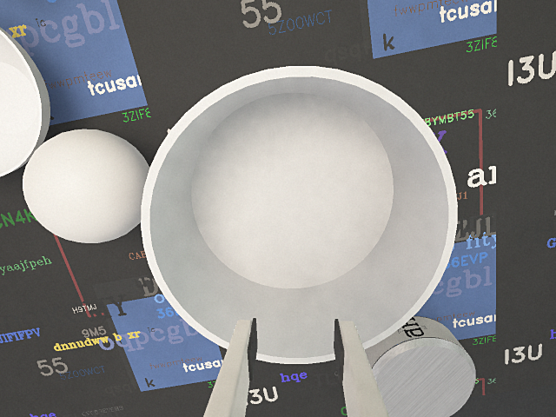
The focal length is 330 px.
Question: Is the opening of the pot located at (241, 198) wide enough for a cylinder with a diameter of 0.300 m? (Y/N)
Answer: N

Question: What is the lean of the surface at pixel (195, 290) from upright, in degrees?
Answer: 2

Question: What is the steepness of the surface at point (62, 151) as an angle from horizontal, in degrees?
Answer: 47

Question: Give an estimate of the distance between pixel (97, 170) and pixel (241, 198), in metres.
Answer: 0.094

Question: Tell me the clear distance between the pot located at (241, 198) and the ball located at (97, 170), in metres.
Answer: 0.012

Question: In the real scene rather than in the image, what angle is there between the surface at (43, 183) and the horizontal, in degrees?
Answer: 22

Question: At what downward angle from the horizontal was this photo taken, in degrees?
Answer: 73

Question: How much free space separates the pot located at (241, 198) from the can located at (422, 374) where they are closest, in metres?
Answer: 0.054

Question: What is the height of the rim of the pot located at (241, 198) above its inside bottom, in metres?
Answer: 0.071

